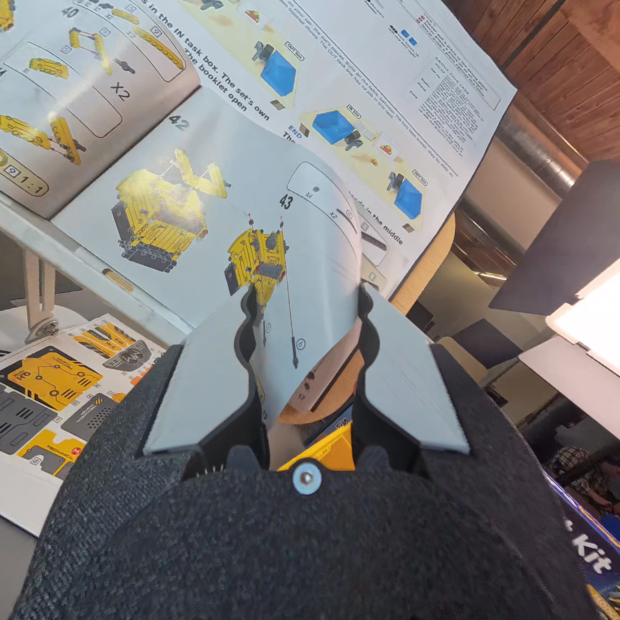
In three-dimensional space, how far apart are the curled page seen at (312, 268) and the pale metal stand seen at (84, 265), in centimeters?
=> About 12.3 cm.
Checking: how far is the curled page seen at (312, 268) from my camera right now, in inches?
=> Roughly 5.2 in.
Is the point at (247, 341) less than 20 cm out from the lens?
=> yes
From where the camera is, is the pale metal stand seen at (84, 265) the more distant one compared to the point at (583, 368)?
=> no
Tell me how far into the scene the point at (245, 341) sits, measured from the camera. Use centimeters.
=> Looks like 9.8 cm.
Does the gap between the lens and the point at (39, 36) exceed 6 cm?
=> yes
